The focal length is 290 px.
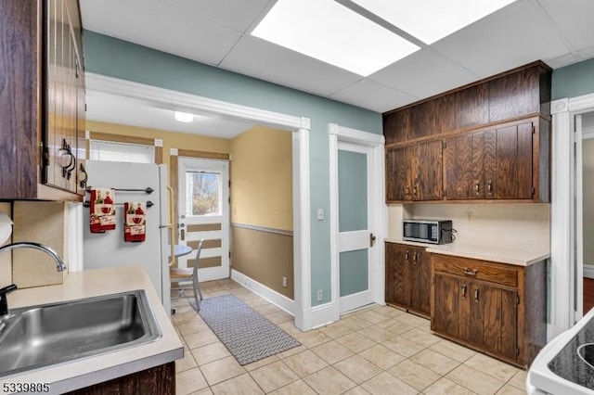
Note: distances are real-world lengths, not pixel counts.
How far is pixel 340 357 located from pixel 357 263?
1353 millimetres

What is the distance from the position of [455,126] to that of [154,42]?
9.43 ft

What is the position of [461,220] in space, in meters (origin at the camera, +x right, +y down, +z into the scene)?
(1.89, 0.26, 3.31)

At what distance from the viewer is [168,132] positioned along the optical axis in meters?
4.60

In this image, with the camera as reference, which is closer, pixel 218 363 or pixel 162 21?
pixel 162 21

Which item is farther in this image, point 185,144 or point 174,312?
point 185,144

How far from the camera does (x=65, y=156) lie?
0.98 m

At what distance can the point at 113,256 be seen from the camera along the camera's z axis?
253 centimetres

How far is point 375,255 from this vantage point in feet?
12.4

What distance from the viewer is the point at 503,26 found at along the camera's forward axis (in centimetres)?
194

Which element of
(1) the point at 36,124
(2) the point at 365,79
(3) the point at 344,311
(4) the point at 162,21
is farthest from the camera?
(3) the point at 344,311

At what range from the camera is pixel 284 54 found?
2.29m

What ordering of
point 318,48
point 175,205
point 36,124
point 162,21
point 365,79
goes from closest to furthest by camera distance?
1. point 36,124
2. point 162,21
3. point 318,48
4. point 365,79
5. point 175,205

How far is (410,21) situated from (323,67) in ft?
2.60

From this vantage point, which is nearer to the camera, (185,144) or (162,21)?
(162,21)

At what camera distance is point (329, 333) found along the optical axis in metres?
2.96

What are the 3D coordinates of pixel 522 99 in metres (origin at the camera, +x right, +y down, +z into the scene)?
(1.97, -0.86, 2.53)

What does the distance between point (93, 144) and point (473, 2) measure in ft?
15.1

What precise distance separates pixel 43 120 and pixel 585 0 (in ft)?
8.88

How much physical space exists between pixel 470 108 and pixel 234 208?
3755 mm

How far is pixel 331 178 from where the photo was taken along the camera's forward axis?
3232 millimetres

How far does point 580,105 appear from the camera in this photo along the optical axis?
2395 millimetres

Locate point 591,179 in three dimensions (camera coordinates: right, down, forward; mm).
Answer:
(4754, -292, 4664)
